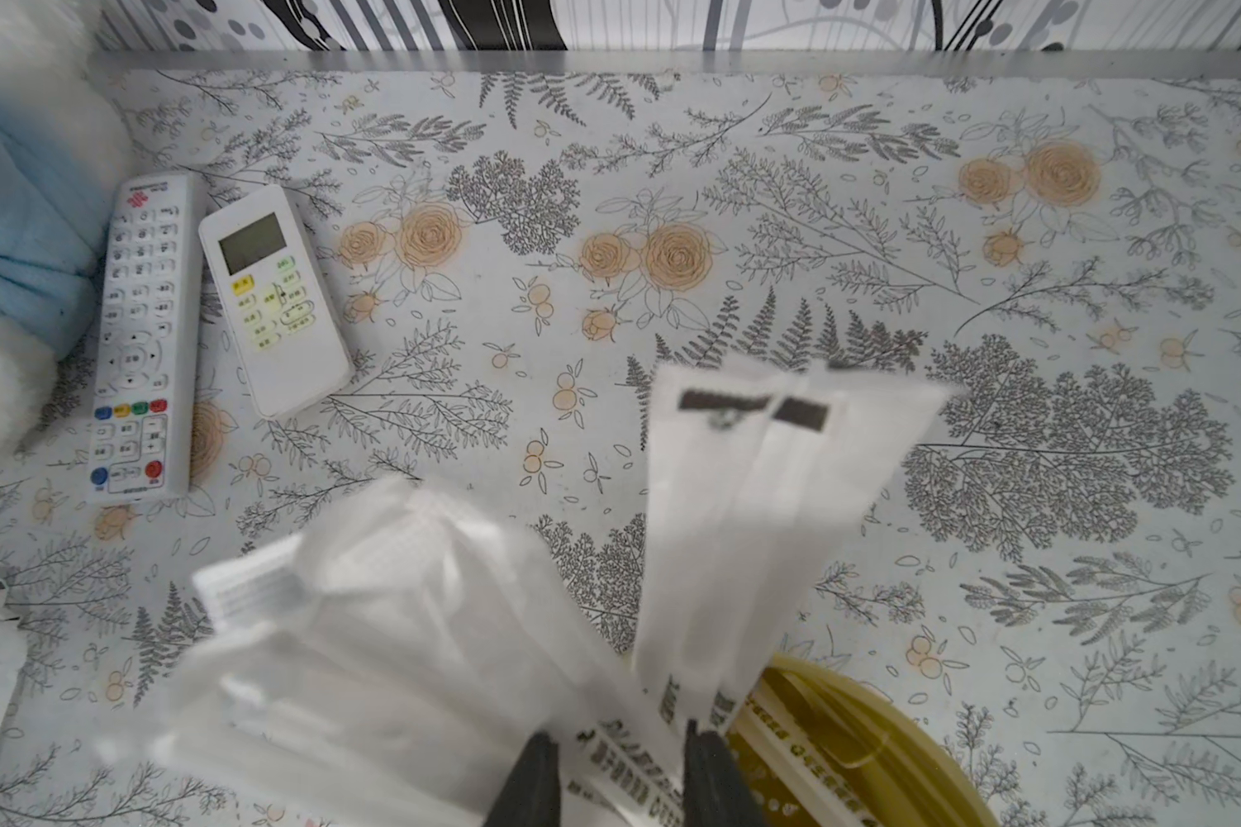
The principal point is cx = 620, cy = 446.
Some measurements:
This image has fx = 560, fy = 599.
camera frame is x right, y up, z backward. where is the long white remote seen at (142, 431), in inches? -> (-10.0, 0.3, -11.6)
